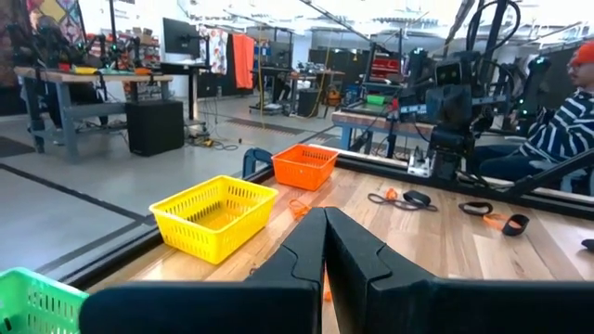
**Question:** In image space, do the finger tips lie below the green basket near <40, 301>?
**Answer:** No

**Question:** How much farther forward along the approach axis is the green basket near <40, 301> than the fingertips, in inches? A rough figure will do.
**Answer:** Roughly 4 inches

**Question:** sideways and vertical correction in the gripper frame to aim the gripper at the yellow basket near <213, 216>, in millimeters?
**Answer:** Left: 148 millimeters, down: 181 millimeters

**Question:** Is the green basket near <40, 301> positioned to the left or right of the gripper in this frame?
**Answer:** Left

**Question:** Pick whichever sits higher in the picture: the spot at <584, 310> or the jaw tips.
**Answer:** The jaw tips

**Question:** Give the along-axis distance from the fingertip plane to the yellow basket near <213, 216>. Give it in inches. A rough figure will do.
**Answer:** Roughly 13 inches

